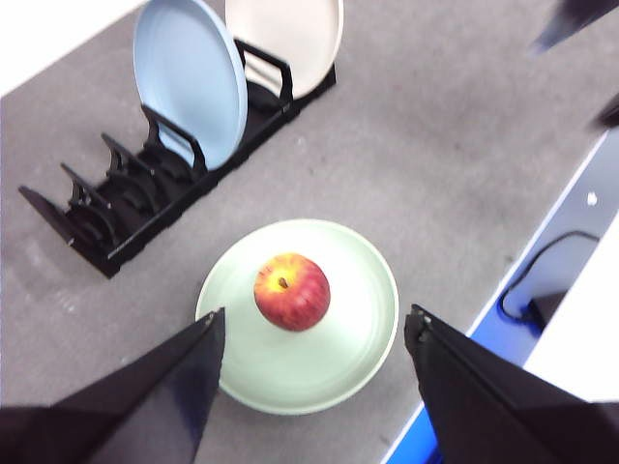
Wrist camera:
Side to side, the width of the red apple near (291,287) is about 7.7 centimeters.
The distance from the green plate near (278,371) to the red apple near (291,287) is 8.3 centimeters.
